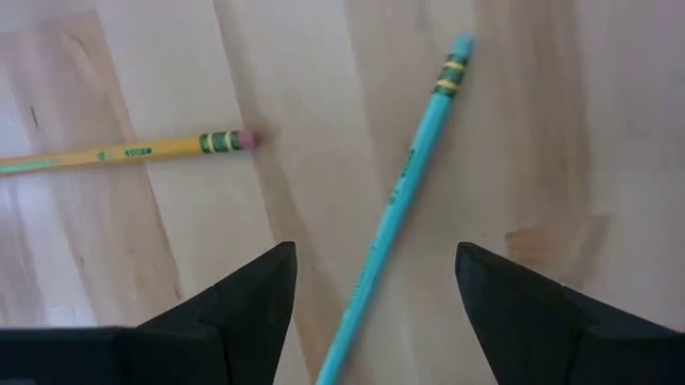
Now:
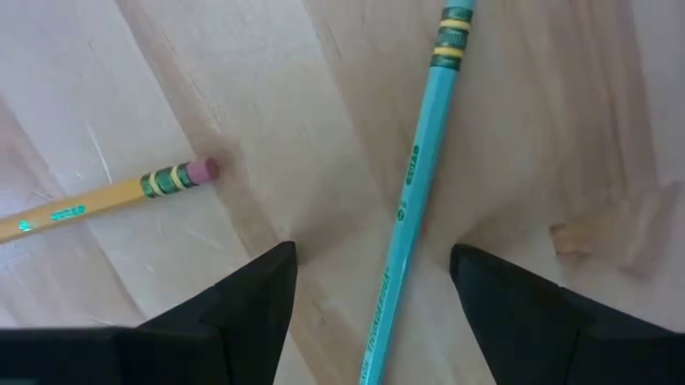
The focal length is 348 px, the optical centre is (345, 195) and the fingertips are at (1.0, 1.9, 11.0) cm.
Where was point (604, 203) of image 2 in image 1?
[551, 222]
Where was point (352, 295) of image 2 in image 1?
[342, 261]
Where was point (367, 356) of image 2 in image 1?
[345, 314]
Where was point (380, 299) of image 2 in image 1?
[364, 267]
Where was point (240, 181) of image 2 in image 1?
[274, 153]
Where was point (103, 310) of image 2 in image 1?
[140, 249]
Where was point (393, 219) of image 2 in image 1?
[385, 202]
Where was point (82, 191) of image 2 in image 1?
[151, 138]
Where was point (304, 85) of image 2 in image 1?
[336, 89]
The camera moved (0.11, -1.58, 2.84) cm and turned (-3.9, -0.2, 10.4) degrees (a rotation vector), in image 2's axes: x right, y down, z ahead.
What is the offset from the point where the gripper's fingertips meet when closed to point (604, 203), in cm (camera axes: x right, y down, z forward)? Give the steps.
Same point in image 1: (551, 222)
Lens distortion: small
With the camera's turn undone = (551, 222) rotated by (3.9, 0.2, -10.4) degrees = (552, 161)
Shift in x = 552 − 604 = -52 px
Pixels from centre = 552 − 345 = 207 px
Depth = (focal length × move right − pixels from centre × move ahead) / shift = (348 × 0.11 − 207 × 2.84) / (-52) = (38.28 − 587.88) / (-52) = -549.6 / (-52) = 10.6 cm
Right of the camera = (x − centre x) × depth / focal length = (604 − 345) × 10.6 / 348 = 7.9 cm
Down from the camera = (y − centre y) × depth / focal length = (203 − 195) × 10.6 / 348 = 0.2 cm
Offset = (right, down, depth) − fingertips = (7.9, 0.2, 10.6) − (1.0, 1.9, 11.0) = (6.9, -1.7, -0.4) cm
Would the fingertips close on that exact spot? no
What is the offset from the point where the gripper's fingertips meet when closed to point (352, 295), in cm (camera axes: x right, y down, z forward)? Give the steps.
Same point in image 1: (342, 261)
Lens distortion: small
With the camera's turn undone = (342, 261) rotated by (3.9, 0.2, -10.4) degrees = (353, 236)
Shift in y = 236 − 295 = -59 px
Pixels from centre = 236 − 195 = 41 px
Depth = (focal length × move down − pixels from centre × move ahead) / shift = (348 × (-1.58) − 41 × 2.84) / (-59) = (-549.84 − 116.44) / (-59) = -666.28 / (-59) = 11.3 cm
Right of the camera = (x − centre x) × depth / focal length = (352 − 345) × 11.3 / 348 = 0.2 cm
Down from the camera = (y − centre y) × depth / focal length = (295 − 195) × 11.3 / 348 = 3.2 cm
Offset = (right, down, depth) − fingertips = (0.2, 3.2, 11.3) − (1.0, 1.9, 11.0) = (-0.8, 1.3, 0.3) cm
Would the fingertips close on that exact spot? maybe
